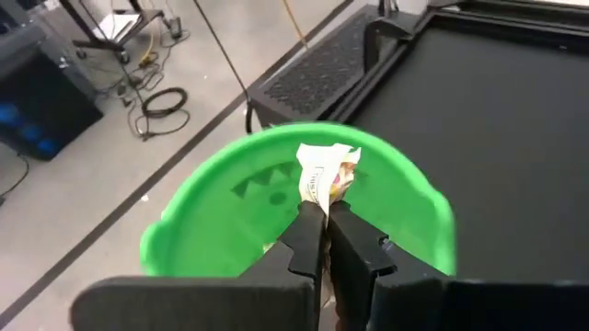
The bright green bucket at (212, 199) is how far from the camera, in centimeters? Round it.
21 cm
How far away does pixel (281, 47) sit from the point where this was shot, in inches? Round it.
83 in
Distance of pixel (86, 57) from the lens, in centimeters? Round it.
248 cm
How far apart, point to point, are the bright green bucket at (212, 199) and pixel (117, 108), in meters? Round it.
2.24 m
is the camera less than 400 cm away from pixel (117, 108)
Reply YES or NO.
YES
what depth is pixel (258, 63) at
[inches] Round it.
80 in
